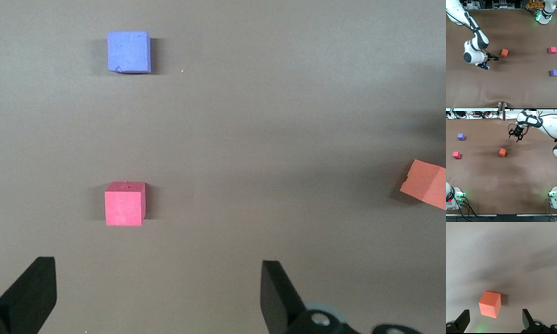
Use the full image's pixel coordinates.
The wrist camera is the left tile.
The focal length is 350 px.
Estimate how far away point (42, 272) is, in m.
0.136
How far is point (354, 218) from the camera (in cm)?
63.7
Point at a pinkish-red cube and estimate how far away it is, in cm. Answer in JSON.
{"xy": [125, 203], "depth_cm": 57.3}
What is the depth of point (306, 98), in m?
0.601
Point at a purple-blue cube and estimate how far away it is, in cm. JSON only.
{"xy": [129, 52], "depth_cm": 53.2}
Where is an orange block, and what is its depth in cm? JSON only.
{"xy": [433, 184], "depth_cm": 56.5}
